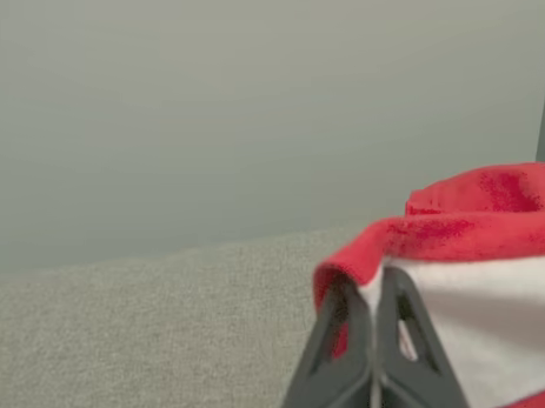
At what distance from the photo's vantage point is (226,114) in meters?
0.512

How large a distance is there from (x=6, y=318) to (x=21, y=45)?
0.257m

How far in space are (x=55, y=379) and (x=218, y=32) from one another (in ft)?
1.036

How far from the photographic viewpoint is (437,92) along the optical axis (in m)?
0.517

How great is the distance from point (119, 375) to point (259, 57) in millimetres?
318

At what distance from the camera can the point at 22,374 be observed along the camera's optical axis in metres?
0.253

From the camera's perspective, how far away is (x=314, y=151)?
533 millimetres

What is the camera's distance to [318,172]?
0.544 m

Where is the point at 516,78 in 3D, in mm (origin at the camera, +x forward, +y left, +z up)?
(518, -228, 120)

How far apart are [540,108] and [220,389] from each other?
1.477ft

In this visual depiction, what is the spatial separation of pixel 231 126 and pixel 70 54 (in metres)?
0.131

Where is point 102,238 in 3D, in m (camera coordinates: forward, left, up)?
(0.556, 0.148, -0.031)

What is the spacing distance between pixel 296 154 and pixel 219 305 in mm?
279

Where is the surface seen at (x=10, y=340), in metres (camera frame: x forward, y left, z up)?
(0.277, 0.114, -0.061)

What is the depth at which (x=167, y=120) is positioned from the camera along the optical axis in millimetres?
511

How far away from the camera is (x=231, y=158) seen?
0.531m

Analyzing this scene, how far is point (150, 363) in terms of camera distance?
0.246 meters

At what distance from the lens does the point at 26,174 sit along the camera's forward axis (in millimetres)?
523
